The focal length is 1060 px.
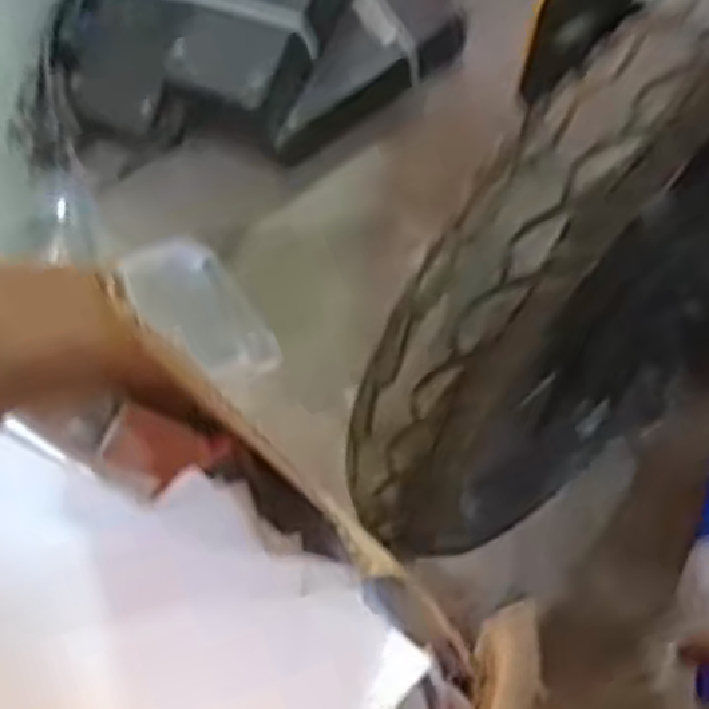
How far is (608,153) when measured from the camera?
1.336 feet

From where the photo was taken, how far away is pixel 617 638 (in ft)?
2.421

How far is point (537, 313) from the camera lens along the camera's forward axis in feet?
1.420

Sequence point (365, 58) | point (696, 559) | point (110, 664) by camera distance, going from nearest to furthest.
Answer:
point (110, 664) < point (696, 559) < point (365, 58)

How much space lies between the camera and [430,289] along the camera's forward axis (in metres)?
0.434

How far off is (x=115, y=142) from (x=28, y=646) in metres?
0.466

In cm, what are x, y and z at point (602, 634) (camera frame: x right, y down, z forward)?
(17.7, 20.0, 73.5)

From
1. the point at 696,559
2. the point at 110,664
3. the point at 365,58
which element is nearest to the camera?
the point at 110,664

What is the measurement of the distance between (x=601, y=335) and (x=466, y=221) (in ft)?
0.531

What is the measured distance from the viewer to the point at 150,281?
69.2cm

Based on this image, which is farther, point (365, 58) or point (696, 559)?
point (365, 58)

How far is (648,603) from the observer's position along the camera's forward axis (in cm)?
75.1

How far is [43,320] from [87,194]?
1.286 ft

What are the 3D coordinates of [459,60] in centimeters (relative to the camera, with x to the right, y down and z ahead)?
(8.4, -23.1, 83.9)

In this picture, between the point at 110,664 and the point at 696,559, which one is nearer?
the point at 110,664

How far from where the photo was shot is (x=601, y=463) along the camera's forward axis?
29.37 inches

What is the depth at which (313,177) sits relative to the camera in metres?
0.830

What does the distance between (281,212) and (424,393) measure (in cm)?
39.5

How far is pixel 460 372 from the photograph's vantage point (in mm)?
438

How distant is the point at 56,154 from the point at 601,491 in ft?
1.517

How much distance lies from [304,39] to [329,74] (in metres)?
0.045

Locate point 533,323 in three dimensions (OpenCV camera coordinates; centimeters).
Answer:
(7.5, -1.3, 43.5)
